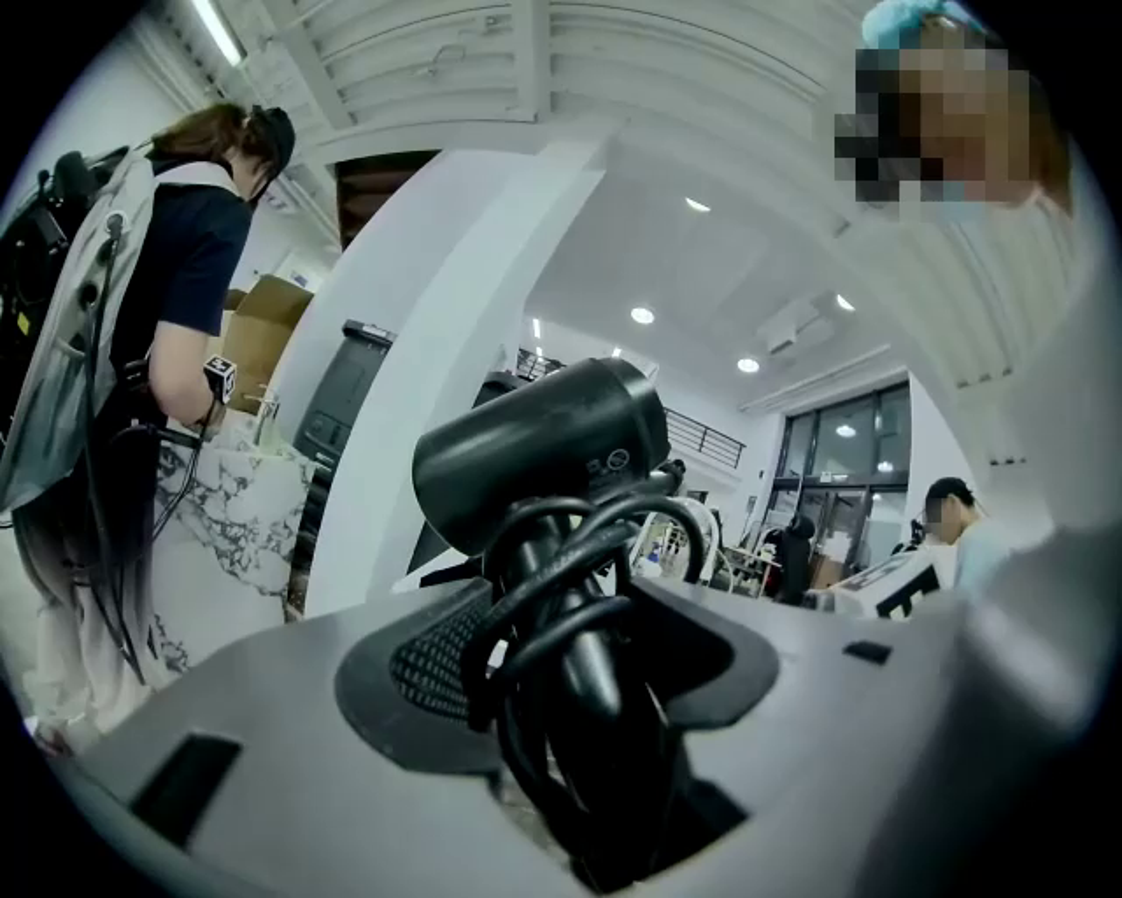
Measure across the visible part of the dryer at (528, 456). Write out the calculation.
Real span: about 9.4 cm
Edge pixels: (419, 506), (657, 398)
Span in pixels = sqrt((657 - 419)^2 + (506 - 398)^2) = 261 px
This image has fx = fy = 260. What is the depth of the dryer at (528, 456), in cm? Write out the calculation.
Distance = focal length * real span / span in pixels = 260 * 9.4 / 261 = 9.4 cm
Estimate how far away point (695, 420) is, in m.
6.37
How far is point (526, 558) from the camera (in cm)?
7.4
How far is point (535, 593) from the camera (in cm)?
6.2
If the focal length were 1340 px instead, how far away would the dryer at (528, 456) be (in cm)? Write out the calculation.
Distance = focal length * real span / span in pixels = 1340 * 9.4 / 261 = 48.3 cm
